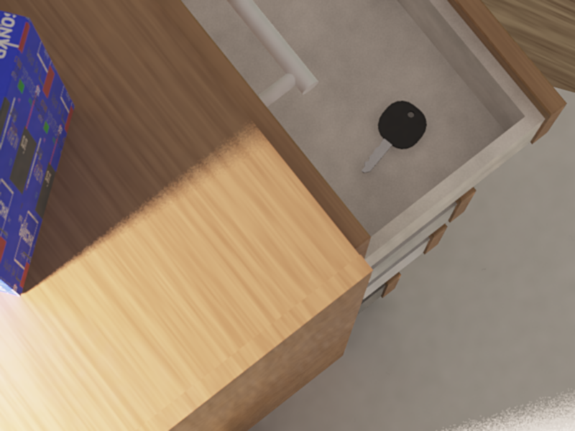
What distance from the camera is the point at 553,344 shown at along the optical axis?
4.445 feet

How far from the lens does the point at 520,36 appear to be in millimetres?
1396

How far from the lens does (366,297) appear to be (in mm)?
1284

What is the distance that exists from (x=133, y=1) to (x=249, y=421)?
0.44 meters

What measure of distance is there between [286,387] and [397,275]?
122 mm

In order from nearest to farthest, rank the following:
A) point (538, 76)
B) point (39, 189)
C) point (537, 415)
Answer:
1. point (39, 189)
2. point (538, 76)
3. point (537, 415)

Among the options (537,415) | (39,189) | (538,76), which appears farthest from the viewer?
(537,415)

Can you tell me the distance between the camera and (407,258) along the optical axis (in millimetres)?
1218

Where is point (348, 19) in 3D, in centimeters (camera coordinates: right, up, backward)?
(3.8, 12.1, -109.8)

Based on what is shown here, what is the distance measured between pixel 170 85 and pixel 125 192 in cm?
6.0

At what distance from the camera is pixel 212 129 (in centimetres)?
90.0

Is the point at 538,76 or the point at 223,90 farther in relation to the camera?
the point at 538,76

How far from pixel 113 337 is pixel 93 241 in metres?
0.05

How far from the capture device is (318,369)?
4.249 ft

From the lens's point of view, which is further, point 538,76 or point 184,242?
point 538,76

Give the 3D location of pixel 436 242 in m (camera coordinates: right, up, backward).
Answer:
(0.103, -0.019, -1.239)

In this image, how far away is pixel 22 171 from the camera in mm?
810

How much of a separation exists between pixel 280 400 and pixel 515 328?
19.3cm

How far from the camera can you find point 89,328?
34.78 inches

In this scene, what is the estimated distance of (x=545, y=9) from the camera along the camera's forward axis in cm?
139.9

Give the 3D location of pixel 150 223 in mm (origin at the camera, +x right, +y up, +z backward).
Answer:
(-68, -4, -892)

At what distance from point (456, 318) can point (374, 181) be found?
30.4 centimetres
